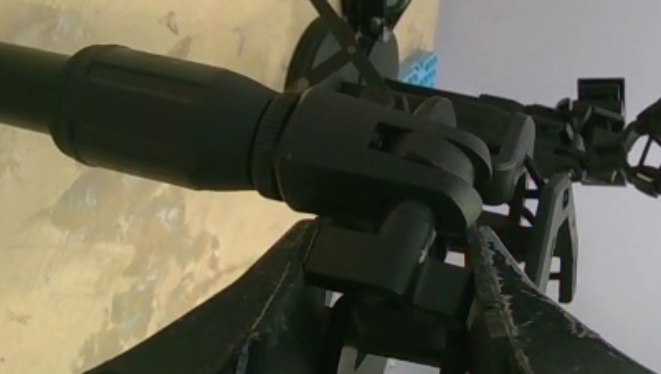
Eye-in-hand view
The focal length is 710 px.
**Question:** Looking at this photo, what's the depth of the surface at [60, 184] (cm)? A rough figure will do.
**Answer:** 32 cm from the camera.

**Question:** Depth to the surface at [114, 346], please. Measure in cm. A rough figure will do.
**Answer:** The depth is 39 cm.

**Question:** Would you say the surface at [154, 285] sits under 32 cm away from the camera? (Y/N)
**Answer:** N

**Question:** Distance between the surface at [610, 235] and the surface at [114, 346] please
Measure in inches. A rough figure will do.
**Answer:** Straight line: 26 in.

